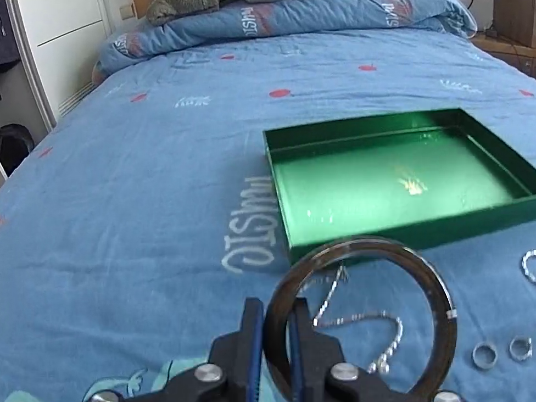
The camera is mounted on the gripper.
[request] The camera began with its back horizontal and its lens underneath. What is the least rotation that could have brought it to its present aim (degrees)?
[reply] 53°
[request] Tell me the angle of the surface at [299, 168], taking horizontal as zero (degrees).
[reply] 0°
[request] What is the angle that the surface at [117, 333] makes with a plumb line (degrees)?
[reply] 90°
